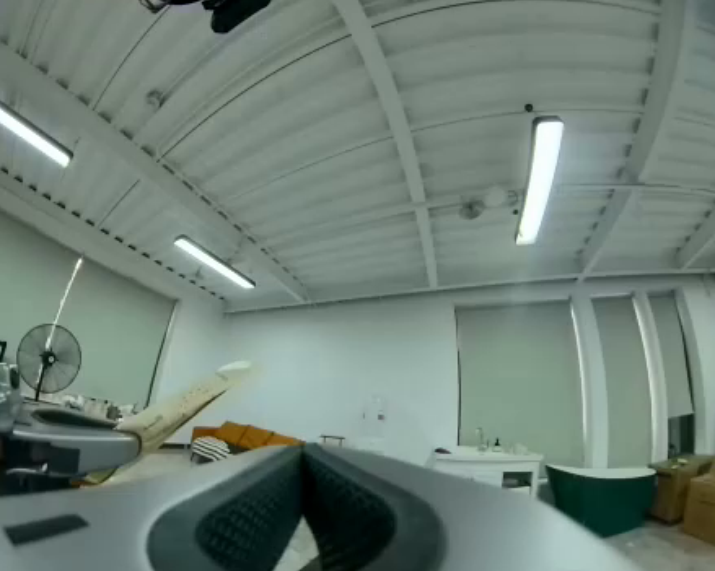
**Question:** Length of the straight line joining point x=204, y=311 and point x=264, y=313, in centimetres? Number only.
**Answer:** 124.9

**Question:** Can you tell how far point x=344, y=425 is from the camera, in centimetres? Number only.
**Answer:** 293.2

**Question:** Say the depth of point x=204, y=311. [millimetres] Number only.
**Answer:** 4129

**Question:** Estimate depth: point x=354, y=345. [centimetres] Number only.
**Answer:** 345.0

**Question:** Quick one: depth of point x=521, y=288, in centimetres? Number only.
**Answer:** 312.4

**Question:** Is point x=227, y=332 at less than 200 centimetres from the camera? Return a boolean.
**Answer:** False

